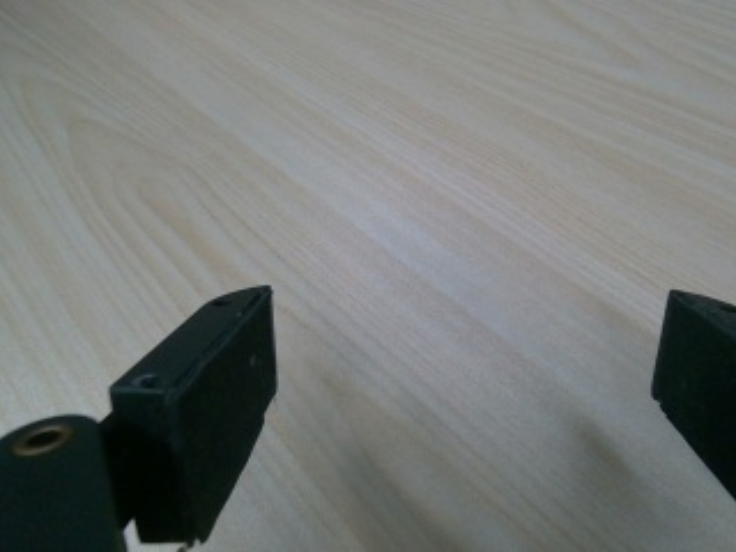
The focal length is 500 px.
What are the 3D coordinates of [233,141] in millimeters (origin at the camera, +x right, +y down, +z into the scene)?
(-48, -49, 186)

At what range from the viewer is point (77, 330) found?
0.149m

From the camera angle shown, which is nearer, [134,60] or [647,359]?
[647,359]

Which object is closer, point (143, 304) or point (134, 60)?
point (143, 304)

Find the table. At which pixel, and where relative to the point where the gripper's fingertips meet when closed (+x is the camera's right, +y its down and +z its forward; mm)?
[447,173], offset (7, -41, 54)

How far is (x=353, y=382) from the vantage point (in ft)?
0.419

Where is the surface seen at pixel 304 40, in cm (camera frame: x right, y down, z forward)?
(-2.7, -10.3, 22.0)

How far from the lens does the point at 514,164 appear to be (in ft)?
0.537

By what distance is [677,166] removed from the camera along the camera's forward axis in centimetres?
15.5

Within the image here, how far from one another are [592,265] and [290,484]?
98 mm

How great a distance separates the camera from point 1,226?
0.176 m

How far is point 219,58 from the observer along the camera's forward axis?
0.219 m

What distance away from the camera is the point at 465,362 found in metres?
0.127

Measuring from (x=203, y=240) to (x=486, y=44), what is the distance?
0.139 m

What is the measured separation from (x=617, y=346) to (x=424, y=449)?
0.056 m

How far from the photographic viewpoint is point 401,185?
164 mm

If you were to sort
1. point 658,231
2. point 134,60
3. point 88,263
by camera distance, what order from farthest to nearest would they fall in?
point 134,60
point 88,263
point 658,231

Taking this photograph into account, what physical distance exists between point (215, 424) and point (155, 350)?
13 mm
